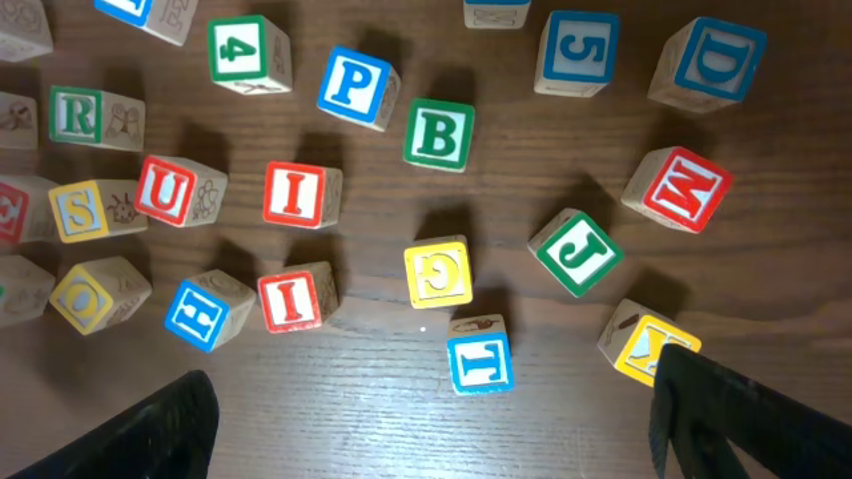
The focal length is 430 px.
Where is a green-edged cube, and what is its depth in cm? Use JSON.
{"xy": [439, 135], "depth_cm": 20.2}
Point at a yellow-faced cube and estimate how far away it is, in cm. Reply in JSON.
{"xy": [435, 257], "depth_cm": 20.9}
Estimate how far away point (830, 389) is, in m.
0.222
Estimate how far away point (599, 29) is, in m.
0.188
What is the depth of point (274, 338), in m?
0.256
